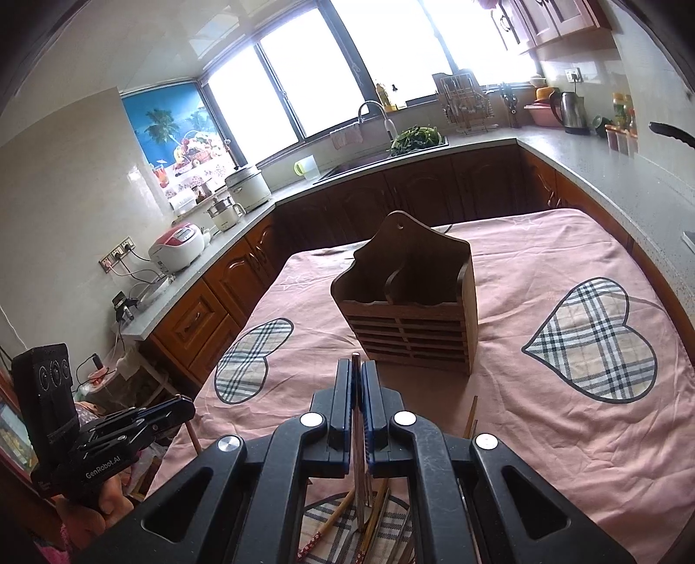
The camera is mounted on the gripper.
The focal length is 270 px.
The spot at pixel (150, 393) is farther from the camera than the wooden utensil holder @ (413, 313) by 65 cm.
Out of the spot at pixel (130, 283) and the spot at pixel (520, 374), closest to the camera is the spot at pixel (520, 374).
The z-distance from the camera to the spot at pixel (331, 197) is 142 cm.
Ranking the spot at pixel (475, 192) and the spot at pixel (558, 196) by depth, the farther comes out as the spot at pixel (475, 192).
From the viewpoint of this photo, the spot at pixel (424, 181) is 122 cm away.
